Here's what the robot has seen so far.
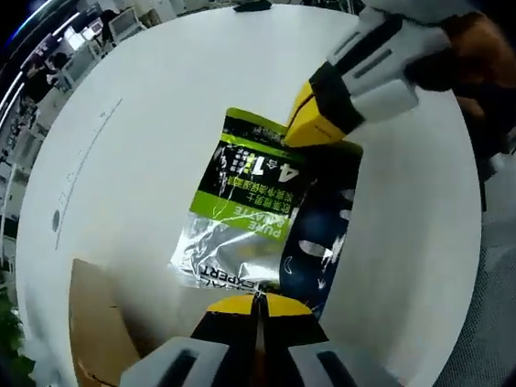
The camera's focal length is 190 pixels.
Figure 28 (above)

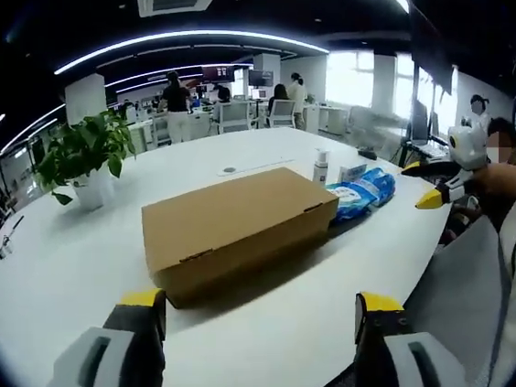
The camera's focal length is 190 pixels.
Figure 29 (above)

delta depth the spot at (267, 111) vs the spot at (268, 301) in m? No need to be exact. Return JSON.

{"value_m": 2.89}

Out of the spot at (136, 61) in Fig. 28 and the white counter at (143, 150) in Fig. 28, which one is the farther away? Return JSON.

{"value": "spot at (136, 61) in Fig. 28"}

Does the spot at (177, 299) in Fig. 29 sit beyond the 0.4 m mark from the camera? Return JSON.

{"value": false}

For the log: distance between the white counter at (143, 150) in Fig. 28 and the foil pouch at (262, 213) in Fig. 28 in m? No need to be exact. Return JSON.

{"value_m": 0.16}

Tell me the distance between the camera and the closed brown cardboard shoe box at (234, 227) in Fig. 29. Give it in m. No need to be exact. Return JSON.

{"value_m": 0.24}

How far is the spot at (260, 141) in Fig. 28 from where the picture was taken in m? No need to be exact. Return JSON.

{"value_m": 0.15}

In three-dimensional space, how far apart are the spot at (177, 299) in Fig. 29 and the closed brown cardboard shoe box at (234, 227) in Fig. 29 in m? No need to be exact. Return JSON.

{"value_m": 0.13}

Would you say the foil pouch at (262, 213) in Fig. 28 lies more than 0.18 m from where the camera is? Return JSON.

{"value": false}

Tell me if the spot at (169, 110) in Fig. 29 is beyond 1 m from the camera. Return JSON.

{"value": true}

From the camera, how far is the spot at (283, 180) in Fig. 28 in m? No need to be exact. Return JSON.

{"value_m": 0.15}

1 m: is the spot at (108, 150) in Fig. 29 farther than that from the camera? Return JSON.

{"value": false}

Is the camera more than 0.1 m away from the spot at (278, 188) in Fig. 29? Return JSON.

{"value": true}

